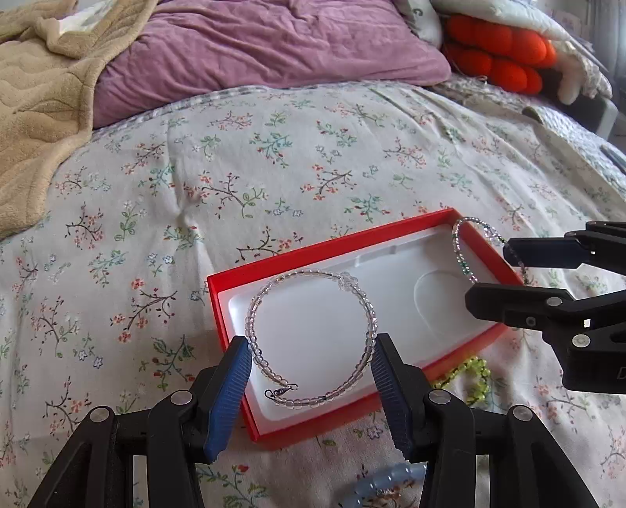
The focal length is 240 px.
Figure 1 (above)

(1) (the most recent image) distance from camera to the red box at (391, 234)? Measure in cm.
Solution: 18.9 cm
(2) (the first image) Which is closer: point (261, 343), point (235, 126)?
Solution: point (261, 343)
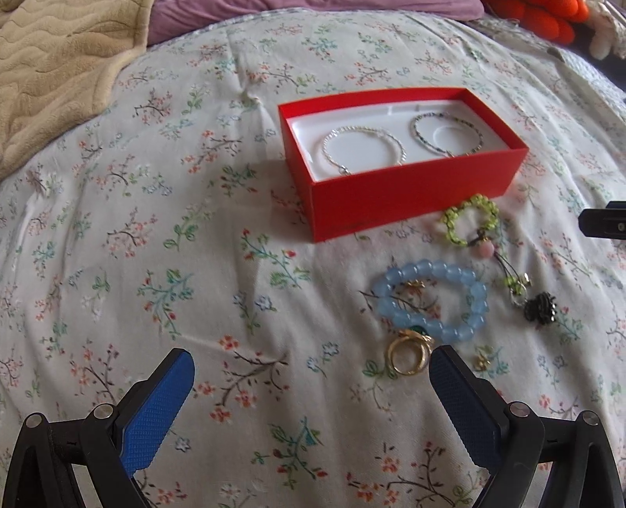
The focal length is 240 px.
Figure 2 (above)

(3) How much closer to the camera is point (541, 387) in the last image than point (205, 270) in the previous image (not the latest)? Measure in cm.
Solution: 8.0 cm
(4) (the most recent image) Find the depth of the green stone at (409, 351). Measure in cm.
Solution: 15.9 cm
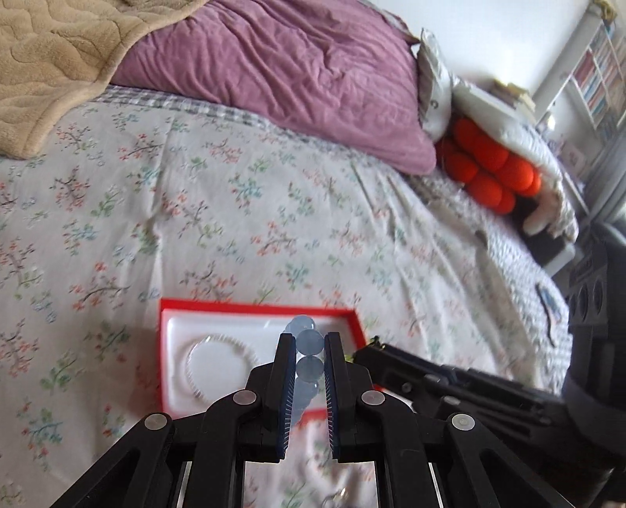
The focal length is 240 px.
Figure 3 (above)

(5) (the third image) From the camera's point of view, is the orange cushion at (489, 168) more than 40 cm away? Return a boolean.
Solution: true
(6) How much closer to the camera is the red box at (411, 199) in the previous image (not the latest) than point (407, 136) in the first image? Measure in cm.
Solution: 15.4 cm
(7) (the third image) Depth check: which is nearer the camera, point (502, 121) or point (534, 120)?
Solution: point (502, 121)
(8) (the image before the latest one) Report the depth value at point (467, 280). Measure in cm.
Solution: 17.7 cm
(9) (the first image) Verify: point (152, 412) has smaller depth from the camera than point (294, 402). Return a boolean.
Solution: true
